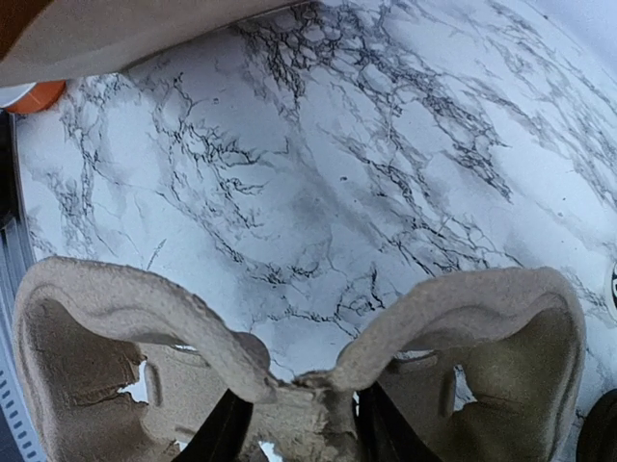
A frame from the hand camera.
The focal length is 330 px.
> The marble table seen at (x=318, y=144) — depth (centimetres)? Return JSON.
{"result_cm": 26.7}
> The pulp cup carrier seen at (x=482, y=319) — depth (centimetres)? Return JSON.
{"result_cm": 6.9}
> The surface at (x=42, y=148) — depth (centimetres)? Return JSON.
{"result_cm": 29.7}
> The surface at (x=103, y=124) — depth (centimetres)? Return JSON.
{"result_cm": 29.7}
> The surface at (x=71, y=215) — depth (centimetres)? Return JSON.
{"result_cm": 26.4}
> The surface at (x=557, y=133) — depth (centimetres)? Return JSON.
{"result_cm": 26.0}
